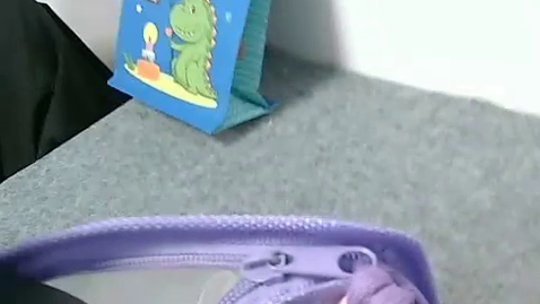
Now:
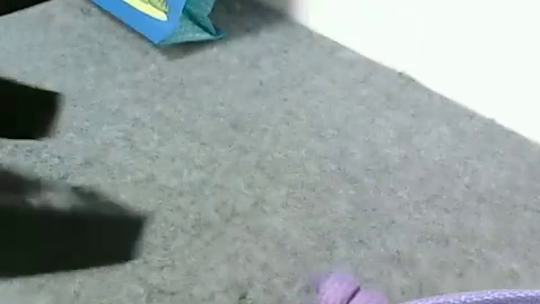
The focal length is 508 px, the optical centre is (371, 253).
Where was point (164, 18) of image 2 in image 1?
[214, 105]
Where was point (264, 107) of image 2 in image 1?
[329, 175]
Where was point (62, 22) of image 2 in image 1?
[124, 131]
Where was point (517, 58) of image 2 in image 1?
out of view
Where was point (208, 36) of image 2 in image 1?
[261, 111]
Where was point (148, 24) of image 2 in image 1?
[200, 115]
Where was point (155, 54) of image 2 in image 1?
[212, 143]
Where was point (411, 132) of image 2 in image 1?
[499, 166]
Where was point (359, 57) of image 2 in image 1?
[422, 92]
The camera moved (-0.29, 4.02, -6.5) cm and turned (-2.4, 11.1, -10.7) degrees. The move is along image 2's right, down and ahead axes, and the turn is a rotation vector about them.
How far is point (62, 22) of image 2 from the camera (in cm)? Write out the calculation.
In image 1: (124, 131)
Lens distortion: small
With the camera's turn undone = (124, 131) rotated by (2.4, -11.1, 10.7) degrees = (18, 32)
Shift in x = 18 - 62 = -44 px
Pixels from centre = 18 - 371 = -353 px
Depth = (focal length * move right - pixels from centre * move ahead) / shift = (508 * (-0.29) - (-353) * (-6.5)) / (-44) = (-147.32 - 2294.5) / (-44) = -2441.82 / (-44) = 55.5 cm
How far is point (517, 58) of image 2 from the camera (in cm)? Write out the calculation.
In image 1: out of view, so can't triangulate
Estimated depth ≈ 46.3 cm
